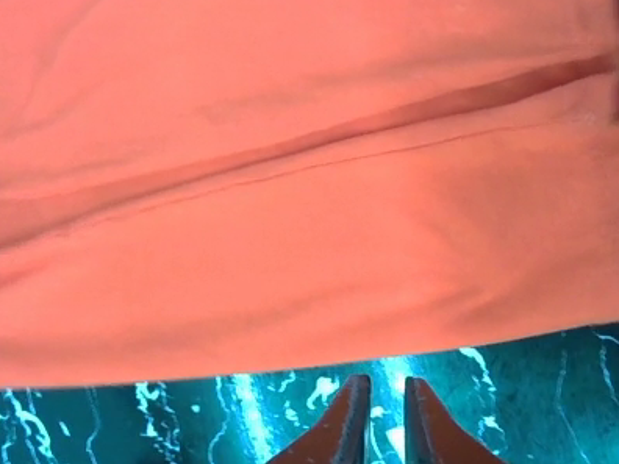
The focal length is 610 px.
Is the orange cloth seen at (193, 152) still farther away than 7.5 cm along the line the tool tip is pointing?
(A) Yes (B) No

(A) Yes

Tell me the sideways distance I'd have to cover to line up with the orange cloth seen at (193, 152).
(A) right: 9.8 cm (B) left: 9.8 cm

(B) left: 9.8 cm

